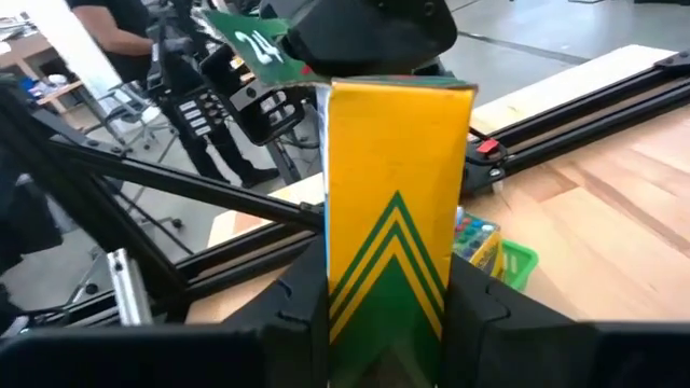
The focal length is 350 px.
- camera depth of the surface at (38, 244) (centimetres): 187.1
- distance camera to the surface at (553, 23) (centimetres): 299.4
- the surface at (399, 182) distance to camera (centimetres): 6.8
